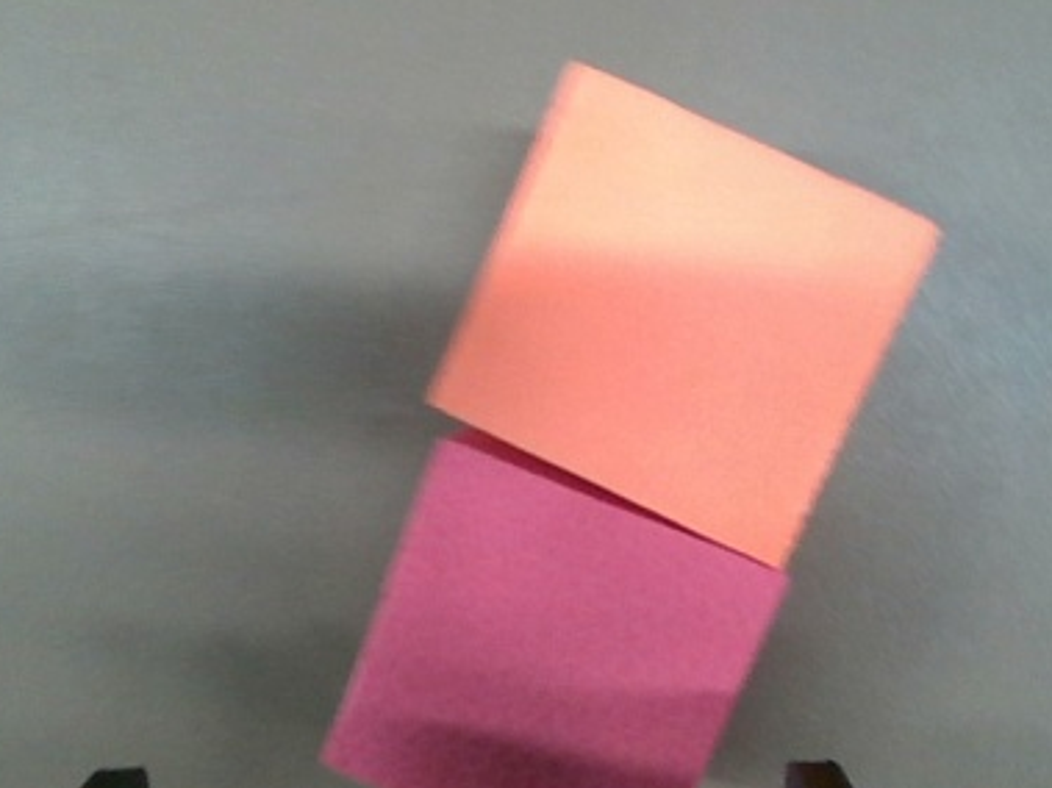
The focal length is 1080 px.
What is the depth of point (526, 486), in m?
0.172
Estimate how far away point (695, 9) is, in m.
0.221
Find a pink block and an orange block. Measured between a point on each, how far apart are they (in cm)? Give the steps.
Pink block: pixel (564, 642), depth ≈ 17.3 cm
Orange block: pixel (681, 317), depth ≈ 16.5 cm
Difference across the image ≈ 5.5 cm
Depth difference = 17.3 - 16.5 = 0.8 cm
Distance = sqrt(difference across the image^2 + depth difference^2) = sqrt(5.5^2 + 0.8^2) = 5.6 cm
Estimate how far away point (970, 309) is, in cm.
21.4
